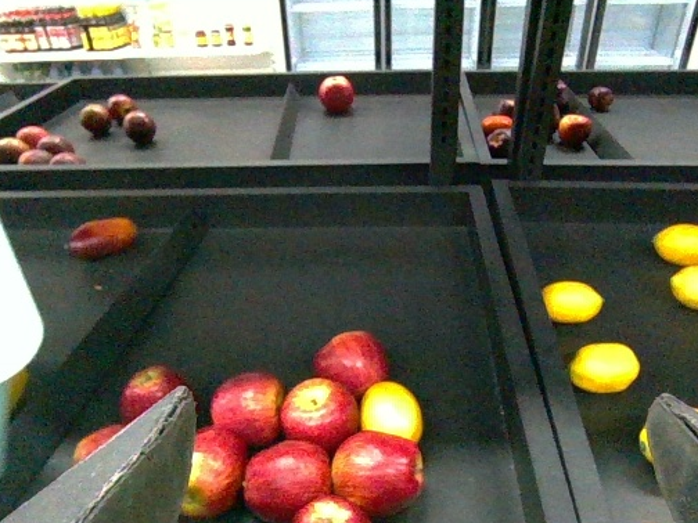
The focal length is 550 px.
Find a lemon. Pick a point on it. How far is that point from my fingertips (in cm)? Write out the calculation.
Where the fingertips would meet: pixel (419, 411), depth: about 10.0 cm
Lemon: pixel (604, 367), depth: about 63.0 cm
Ahead = object depth - fingertip depth = 63.0 - 10.0 = 53.0 cm
Right of the fingertips: about 25.4 cm
Down from the fingertips: about 6.9 cm
Distance = sqrt(ahead^2 + right^2 + down^2) = sqrt(53.0^2 + 25.4^2 + 6.9^2) = 59.2 cm
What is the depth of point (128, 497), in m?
0.076
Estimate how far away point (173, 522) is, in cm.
9.3
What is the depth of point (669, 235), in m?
0.871
